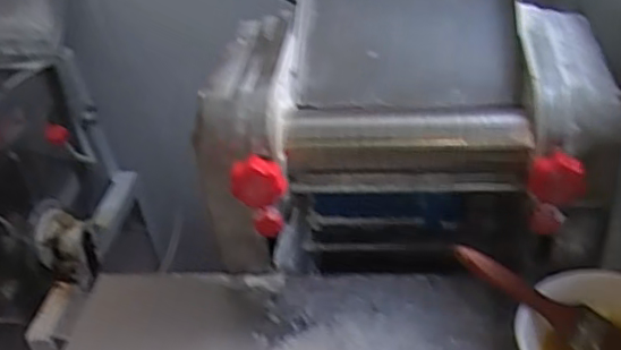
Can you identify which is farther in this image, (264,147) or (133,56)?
(133,56)

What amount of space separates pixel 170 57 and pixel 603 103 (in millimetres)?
784

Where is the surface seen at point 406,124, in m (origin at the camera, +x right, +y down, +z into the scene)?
(0.086, -0.045, 0.592)

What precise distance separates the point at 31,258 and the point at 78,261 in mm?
69

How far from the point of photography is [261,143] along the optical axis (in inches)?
22.59

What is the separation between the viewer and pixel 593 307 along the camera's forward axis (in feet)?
1.853

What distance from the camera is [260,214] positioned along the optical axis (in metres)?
0.593

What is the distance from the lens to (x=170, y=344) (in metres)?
0.630

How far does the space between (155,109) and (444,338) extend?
802 mm

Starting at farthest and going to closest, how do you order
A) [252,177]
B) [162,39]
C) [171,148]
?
1. [171,148]
2. [162,39]
3. [252,177]

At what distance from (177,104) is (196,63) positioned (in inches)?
4.56

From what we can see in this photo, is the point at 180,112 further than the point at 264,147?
Yes

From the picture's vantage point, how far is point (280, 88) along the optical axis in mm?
603

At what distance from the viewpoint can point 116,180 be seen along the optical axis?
4.074 ft

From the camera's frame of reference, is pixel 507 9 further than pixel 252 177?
Yes

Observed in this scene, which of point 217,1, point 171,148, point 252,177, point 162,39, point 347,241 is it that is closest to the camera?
point 252,177

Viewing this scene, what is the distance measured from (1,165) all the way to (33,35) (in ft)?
0.691

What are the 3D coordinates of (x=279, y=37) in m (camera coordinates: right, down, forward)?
(-0.028, -0.130, 0.650)

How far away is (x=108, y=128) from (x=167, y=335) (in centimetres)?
74.9

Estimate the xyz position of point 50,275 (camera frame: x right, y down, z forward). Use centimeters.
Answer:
(-39.5, 15.6, 107.1)

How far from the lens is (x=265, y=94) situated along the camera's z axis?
0.577 m

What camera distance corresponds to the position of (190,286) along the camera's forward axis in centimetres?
67.3

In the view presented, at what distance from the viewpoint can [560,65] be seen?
0.590m
